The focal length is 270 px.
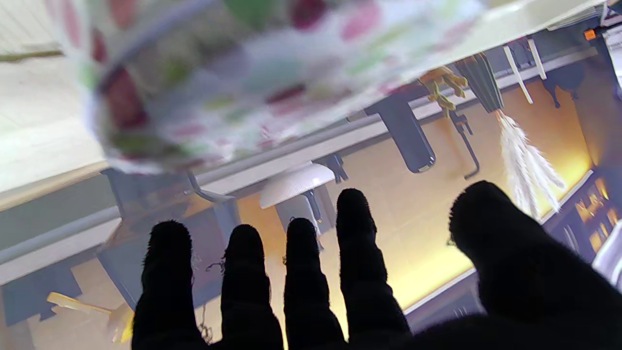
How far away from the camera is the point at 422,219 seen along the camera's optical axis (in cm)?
56.0

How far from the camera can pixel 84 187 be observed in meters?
0.394

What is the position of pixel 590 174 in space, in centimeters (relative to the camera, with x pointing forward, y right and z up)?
(82.8, 90.3, 0.0)

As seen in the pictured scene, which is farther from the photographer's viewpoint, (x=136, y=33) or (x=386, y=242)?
(x=386, y=242)

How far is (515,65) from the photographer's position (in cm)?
79.8

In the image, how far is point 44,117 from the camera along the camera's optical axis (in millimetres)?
195

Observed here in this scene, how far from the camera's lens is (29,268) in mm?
360

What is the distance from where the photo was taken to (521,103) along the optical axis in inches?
30.27

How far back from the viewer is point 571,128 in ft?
2.742

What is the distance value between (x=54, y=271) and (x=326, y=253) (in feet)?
1.345

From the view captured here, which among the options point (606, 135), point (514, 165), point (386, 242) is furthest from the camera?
point (606, 135)

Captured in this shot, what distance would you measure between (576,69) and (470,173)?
63.9 centimetres

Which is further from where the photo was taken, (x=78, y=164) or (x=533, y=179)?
(x=533, y=179)

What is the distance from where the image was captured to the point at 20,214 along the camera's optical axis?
0.372 meters

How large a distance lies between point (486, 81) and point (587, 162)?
47.5 centimetres

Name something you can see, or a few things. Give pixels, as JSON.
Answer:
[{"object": "round polka-dot tin", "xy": [219, 73]}]

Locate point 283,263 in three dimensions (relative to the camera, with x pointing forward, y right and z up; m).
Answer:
(0.463, -0.041, -0.155)

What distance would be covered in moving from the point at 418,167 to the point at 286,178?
0.297 meters
